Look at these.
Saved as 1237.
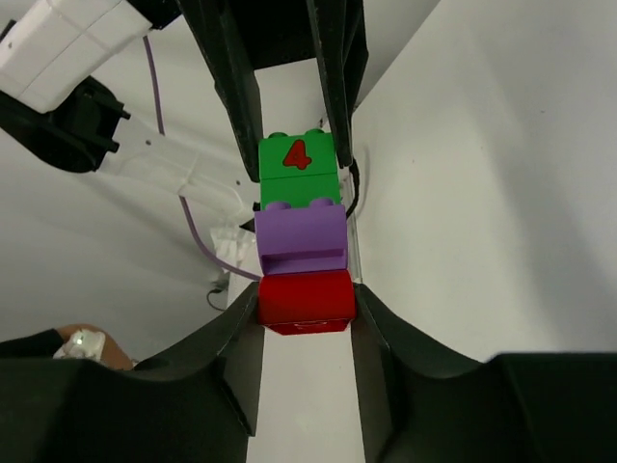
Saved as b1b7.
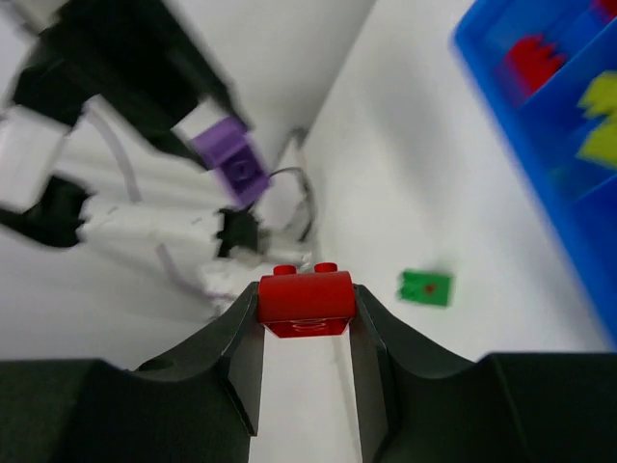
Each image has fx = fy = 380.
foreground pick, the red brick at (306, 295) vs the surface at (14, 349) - The red brick at (306, 295)
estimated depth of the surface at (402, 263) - 437 mm
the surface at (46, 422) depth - 30 mm
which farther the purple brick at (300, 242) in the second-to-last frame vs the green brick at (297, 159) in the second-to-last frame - The green brick
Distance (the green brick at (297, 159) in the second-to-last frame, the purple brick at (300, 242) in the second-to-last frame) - 41 mm
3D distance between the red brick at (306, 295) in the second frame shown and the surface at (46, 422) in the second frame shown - 95 mm
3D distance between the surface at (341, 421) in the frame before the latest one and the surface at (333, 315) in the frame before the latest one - 414 mm
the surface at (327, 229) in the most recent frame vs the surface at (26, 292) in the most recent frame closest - The surface at (327, 229) in the most recent frame
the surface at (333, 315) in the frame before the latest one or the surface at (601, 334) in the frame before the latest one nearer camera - The surface at (333, 315) in the frame before the latest one
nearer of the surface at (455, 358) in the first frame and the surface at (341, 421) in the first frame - The surface at (455, 358) in the first frame
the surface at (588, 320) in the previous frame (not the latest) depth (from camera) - 270 mm
